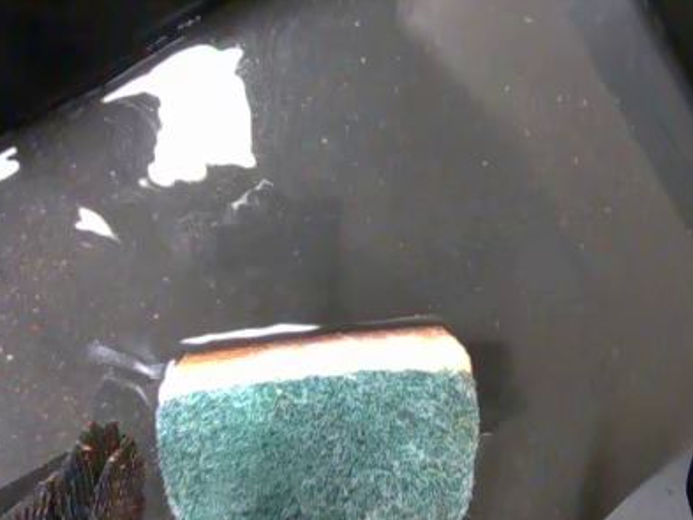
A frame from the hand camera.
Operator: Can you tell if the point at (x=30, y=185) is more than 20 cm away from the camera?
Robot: Nope
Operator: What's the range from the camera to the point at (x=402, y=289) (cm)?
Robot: 12.8
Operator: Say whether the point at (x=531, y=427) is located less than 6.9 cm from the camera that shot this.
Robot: Nope
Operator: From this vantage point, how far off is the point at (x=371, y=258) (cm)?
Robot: 12.8
